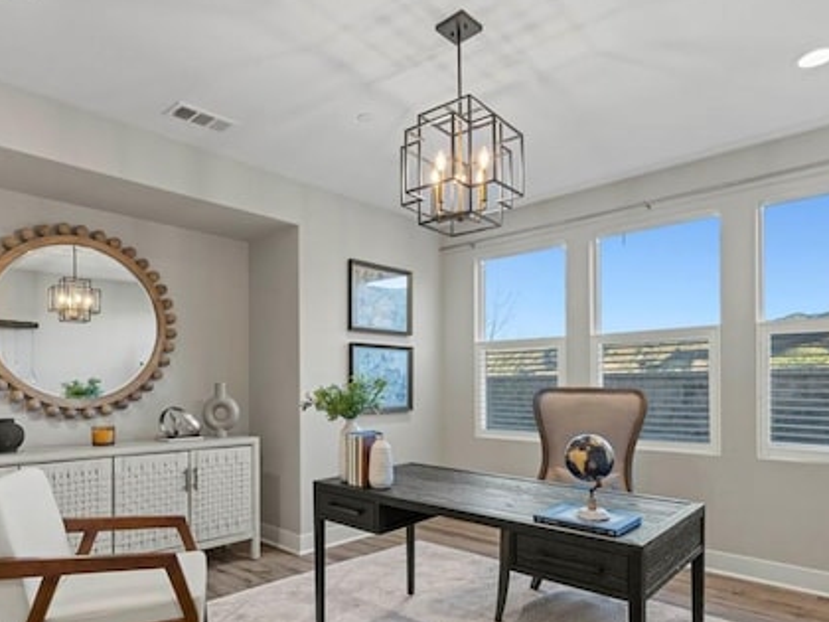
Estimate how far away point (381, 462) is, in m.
2.44
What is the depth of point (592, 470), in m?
1.86
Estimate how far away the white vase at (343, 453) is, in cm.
257.7
